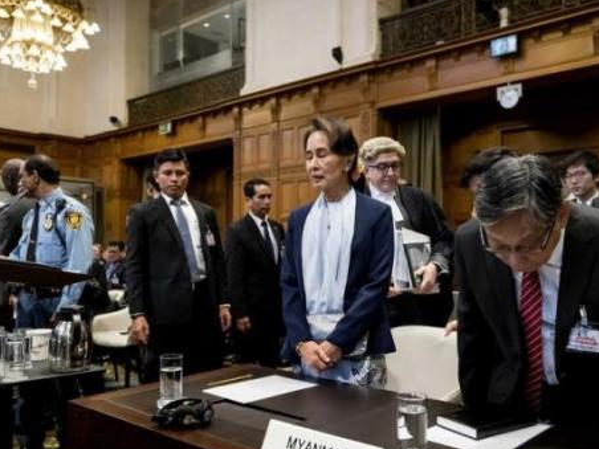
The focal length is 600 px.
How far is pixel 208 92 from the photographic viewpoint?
354 inches

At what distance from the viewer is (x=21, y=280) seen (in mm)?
1973

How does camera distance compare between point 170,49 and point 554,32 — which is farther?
point 170,49

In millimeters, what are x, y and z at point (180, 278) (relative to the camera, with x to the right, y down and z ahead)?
(-552, 253, 2847)

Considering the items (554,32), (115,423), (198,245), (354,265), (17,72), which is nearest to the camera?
(115,423)

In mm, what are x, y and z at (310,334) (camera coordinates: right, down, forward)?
(34, 329, 1815)

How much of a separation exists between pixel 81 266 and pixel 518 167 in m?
2.53

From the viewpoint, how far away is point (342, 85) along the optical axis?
7075mm

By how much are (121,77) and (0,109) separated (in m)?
2.02

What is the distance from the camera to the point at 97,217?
34.6 feet

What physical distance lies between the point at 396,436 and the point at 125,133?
9.80 metres

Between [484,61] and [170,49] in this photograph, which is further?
[170,49]

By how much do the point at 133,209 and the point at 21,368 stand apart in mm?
1036

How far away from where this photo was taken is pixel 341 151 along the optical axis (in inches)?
73.5

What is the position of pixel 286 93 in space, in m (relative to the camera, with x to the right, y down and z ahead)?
(-0.16, -1.67, 7.69)

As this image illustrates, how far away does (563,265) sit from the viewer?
1.12 m

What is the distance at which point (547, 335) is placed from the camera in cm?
119

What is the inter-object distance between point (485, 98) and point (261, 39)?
3303mm

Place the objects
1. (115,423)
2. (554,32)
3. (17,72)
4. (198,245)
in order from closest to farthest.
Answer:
(115,423) < (198,245) < (554,32) < (17,72)

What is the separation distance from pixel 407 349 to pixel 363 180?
2.15 ft

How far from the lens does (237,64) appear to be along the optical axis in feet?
29.9

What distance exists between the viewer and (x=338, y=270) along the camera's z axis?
5.97 ft

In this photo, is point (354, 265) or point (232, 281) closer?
point (354, 265)
